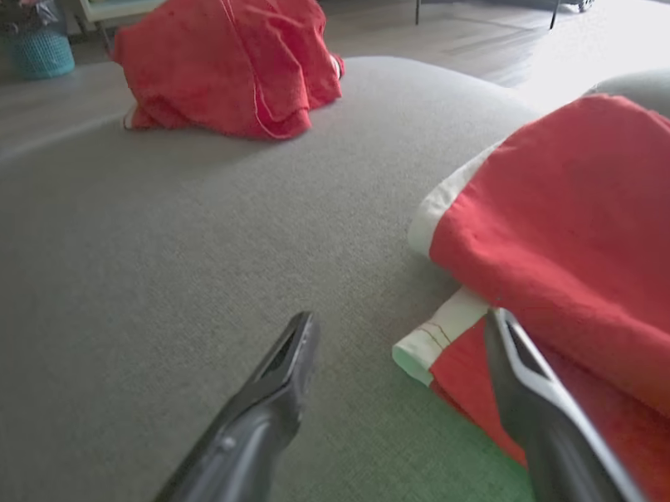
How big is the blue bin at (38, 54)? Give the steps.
Actual size ≈ 19.4 cm
Edges: (12, 61), (69, 48)
Size in pixels = √((69 - 12)² + (61 - 48)²) = 58 px
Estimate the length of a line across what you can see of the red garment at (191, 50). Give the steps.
Actual size ≈ 16.3 cm
Edges: (115, 43), (331, 63)
Size in pixels = √((331 - 115)² + (63 - 43)²) = 217 px
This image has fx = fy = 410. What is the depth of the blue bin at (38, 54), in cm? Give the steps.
Distance from the camera = focal length × actual size / size in pixels = 410 × 19.4 / 58 = 137.1 cm
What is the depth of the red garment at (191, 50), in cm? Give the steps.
Distance from the camera = focal length × actual size / size in pixels = 410 × 16.3 / 217 = 30.8 cm
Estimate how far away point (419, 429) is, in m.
0.144
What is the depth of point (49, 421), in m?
0.168
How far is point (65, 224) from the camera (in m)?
0.245
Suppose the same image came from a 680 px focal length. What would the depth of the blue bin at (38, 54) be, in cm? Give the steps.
Distance from the camera = focal length × actual size / size in pixels = 680 × 19.4 / 58 = 227.4 cm
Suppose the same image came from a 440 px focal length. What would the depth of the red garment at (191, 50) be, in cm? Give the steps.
Distance from the camera = focal length × actual size / size in pixels = 440 × 16.3 / 217 = 33.1 cm
